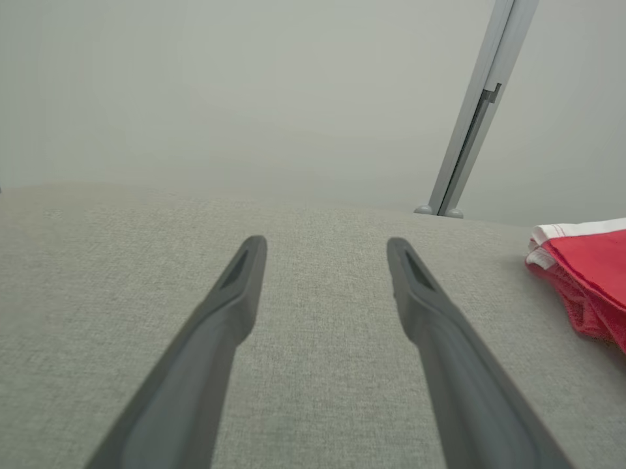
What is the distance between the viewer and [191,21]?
52.3 cm

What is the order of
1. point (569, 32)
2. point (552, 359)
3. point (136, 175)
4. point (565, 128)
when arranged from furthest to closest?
point (136, 175), point (565, 128), point (569, 32), point (552, 359)

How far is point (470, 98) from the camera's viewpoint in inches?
22.00

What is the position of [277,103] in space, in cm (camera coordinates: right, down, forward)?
(-6.4, -24.4, 58.6)

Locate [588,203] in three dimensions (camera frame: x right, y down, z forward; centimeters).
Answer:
(61.3, -6.8, 65.2)

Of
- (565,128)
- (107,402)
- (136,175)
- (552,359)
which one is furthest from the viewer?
(136,175)

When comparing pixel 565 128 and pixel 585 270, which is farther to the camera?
pixel 565 128

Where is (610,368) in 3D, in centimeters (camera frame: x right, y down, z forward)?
(20.1, 9.1, 19.7)

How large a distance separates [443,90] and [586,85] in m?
0.27

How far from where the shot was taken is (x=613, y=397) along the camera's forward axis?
18.0 cm

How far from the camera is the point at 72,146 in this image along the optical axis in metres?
0.66

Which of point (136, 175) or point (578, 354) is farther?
point (136, 175)

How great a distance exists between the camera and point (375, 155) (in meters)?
0.63

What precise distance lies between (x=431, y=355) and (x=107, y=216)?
33.1 centimetres

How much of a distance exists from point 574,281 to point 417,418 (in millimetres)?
162

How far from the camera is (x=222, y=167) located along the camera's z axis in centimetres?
66.2

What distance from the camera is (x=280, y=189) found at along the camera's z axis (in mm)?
680

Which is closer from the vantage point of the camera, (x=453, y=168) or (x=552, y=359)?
(x=552, y=359)

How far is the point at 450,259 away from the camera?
0.29 metres

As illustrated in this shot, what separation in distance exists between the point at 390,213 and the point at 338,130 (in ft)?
0.94

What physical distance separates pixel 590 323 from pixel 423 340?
0.23 meters

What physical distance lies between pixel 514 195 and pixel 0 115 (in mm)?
1068

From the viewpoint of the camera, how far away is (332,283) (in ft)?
0.81
